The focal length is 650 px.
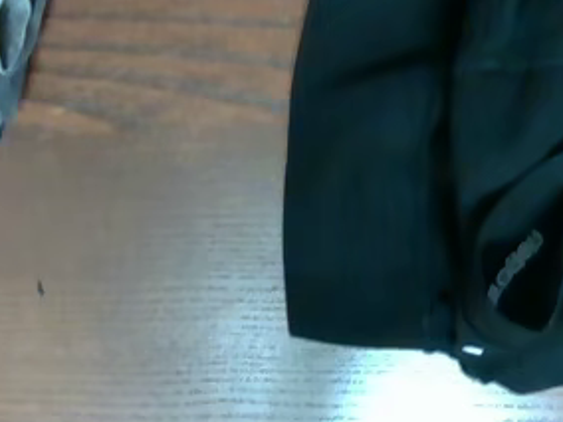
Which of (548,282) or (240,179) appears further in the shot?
(240,179)

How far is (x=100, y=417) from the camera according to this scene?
1.055 ft

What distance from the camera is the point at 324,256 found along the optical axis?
11.42 inches

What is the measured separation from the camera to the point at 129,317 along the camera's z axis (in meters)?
0.309

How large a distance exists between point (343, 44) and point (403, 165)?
5.6 cm

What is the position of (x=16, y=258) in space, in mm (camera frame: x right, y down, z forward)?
(-121, 23, 308)

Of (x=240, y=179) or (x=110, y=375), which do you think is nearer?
(x=240, y=179)

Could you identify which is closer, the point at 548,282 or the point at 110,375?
the point at 548,282

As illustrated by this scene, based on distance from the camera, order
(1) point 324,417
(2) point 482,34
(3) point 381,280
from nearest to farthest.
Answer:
(2) point 482,34
(3) point 381,280
(1) point 324,417

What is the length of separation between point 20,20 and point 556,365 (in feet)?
0.866

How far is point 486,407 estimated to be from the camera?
300 mm

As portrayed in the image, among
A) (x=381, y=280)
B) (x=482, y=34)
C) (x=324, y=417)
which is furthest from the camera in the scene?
(x=324, y=417)

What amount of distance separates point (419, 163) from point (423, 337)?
0.081 meters

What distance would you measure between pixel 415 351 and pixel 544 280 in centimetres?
7.0

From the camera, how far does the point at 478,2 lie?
0.842 ft

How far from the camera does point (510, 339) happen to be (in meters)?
0.269

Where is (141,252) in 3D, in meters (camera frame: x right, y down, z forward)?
(-0.063, 0.020, 0.302)

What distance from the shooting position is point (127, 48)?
0.283 m

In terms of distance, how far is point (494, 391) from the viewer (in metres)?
0.298

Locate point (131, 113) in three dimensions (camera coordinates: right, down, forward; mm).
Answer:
(-63, -41, 288)

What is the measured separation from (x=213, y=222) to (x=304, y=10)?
0.099 meters

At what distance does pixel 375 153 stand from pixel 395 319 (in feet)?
0.252

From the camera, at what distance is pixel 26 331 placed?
316 millimetres
